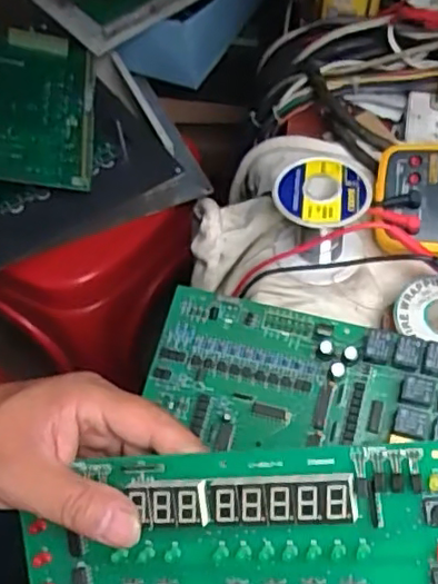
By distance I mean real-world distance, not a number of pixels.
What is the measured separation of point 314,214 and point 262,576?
23.0cm

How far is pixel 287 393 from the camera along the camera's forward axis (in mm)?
409

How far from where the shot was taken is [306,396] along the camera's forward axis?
40.5 cm

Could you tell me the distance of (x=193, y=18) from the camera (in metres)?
0.81

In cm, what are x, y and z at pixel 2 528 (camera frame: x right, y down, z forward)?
(-16.9, 18.7, 54.3)

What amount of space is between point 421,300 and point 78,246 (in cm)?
43.3

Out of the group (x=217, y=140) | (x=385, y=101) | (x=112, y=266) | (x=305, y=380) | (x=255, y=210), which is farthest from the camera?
(x=217, y=140)

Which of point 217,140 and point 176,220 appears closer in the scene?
point 176,220

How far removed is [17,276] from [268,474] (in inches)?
20.61

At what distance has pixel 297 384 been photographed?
0.41 m

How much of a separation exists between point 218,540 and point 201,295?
17.1cm

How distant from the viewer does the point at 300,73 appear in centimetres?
59.7

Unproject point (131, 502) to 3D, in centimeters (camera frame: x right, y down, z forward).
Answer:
(-4.0, 9.7, 31.2)

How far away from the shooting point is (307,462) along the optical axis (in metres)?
0.29

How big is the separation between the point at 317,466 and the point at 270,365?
5.15 inches

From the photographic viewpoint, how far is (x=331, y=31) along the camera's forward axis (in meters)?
0.61

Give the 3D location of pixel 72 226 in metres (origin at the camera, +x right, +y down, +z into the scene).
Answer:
(-0.147, -0.066, 0.709)

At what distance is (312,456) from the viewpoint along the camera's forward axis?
290mm

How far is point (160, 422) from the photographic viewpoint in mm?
322

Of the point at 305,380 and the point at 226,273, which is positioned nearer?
the point at 305,380

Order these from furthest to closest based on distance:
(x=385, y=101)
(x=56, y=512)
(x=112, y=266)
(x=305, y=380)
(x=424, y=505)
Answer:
(x=112, y=266)
(x=385, y=101)
(x=305, y=380)
(x=56, y=512)
(x=424, y=505)

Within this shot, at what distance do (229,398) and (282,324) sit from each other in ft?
0.19

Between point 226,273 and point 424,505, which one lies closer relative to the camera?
point 424,505
